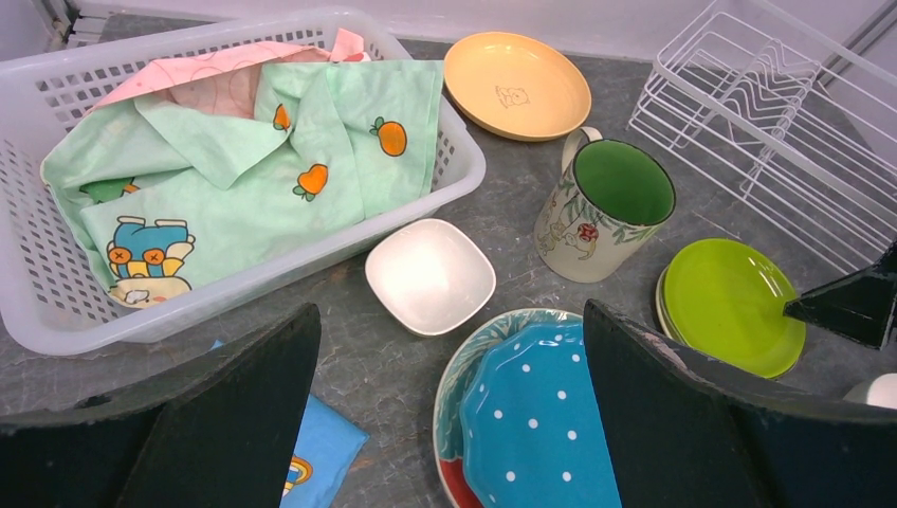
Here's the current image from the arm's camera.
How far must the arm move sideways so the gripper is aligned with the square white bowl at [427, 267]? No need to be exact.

That's 23 mm to the left.

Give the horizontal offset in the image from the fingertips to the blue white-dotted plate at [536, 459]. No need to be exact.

Approximately 65 mm to the right.

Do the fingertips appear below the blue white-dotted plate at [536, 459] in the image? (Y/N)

N.

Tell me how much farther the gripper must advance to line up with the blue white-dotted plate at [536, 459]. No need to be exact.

22 mm more.

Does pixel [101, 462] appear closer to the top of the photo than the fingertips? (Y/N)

N.

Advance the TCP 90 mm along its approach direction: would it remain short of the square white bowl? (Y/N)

Y

